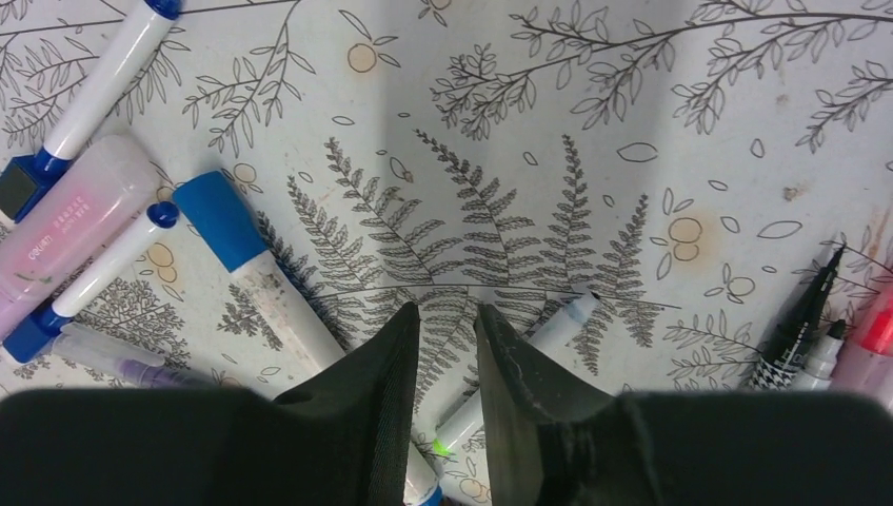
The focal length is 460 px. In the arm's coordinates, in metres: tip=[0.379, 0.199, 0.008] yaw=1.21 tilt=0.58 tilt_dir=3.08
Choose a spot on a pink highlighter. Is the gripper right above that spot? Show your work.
Pink highlighter: at (103, 190)
Where the gripper would land: (451, 307)
Gap right in the picture ≈ -0.112 m
Gap up in the picture ≈ 0.040 m
Picture right, in the arm's axes = (cos(yaw), sin(yaw)) = (cos(1.21), sin(1.21)) = (0.353, 0.936)
Picture up, in the arm's axes = (-sin(yaw), cos(yaw)) = (-0.936, 0.353)
Move = gap right × picture right + gap up × picture up = -0.112 × (0.353, 0.936) + 0.040 × (-0.936, 0.353) = (-0.077, -0.091) m
Target = tip + move = (0.379, 0.199) + (-0.077, -0.091) = (0.302, 0.108) m
Length of the move = √((-0.077)² + (-0.091)²) = 0.119 m
Lined up (within 0.02 m)? 0.119 ≥ 0.02, so no
